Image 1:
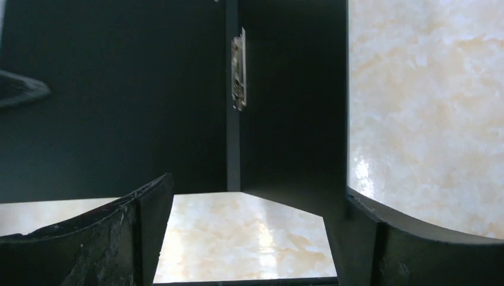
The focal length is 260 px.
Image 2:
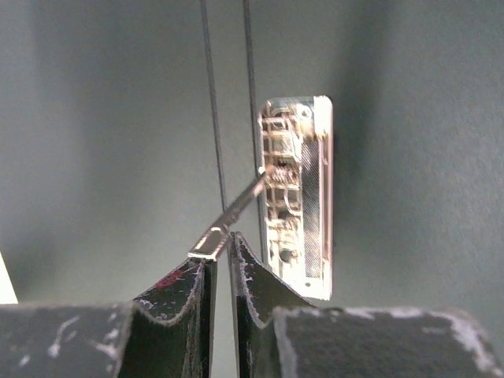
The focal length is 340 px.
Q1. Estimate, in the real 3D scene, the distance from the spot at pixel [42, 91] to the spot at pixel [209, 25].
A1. 12.6 centimeters

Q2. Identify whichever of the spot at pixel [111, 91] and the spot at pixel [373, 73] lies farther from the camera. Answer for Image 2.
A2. the spot at pixel [111, 91]

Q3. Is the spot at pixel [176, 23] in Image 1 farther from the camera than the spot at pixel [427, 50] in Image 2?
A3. yes

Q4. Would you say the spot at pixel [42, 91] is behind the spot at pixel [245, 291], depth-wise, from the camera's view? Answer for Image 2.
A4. yes

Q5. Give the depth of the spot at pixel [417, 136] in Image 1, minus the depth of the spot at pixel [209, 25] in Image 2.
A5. 14.6 centimeters

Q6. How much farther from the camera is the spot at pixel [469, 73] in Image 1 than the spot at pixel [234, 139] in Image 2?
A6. 12.9 centimeters

